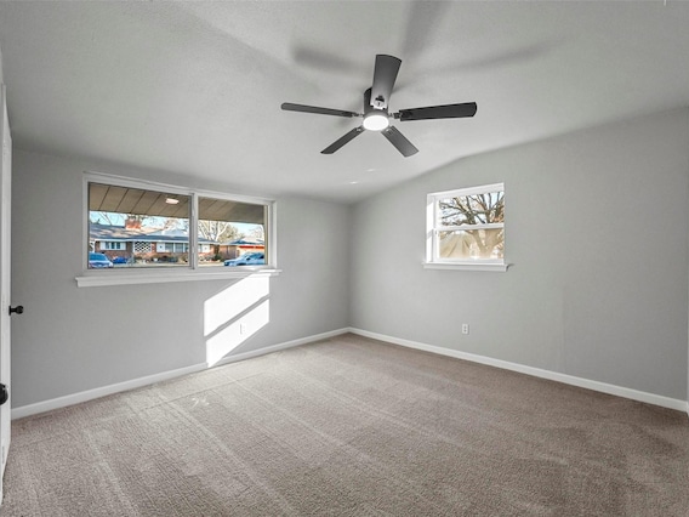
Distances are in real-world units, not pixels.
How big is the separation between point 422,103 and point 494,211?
1939mm

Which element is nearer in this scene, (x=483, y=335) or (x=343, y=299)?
(x=483, y=335)

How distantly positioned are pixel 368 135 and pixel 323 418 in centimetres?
253

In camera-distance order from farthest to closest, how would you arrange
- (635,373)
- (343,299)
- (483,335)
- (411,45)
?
(343,299) > (483,335) > (635,373) > (411,45)

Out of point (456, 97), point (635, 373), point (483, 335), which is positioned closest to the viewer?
point (456, 97)

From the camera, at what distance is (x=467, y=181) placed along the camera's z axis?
427cm

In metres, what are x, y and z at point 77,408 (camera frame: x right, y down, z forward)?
(-2.26, 1.26, 2.97)

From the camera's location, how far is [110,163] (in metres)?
3.25

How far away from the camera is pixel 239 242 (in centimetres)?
447

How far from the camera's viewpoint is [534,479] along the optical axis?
6.80ft

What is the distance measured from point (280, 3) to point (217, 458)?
2681 mm

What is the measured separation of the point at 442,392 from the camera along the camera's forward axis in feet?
11.0

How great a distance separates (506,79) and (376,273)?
327 cm

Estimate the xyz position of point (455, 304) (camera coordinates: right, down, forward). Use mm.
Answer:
(1385, 568, 4395)

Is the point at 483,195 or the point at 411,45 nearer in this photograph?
the point at 411,45

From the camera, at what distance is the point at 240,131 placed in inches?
117

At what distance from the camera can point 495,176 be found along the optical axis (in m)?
4.04

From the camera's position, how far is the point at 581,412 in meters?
2.93

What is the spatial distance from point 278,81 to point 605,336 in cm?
361

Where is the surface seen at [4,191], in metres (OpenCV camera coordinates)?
(-1.92, -0.38, 1.99)

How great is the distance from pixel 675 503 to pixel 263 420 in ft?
8.46

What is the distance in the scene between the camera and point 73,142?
2794mm

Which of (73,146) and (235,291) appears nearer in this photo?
(73,146)
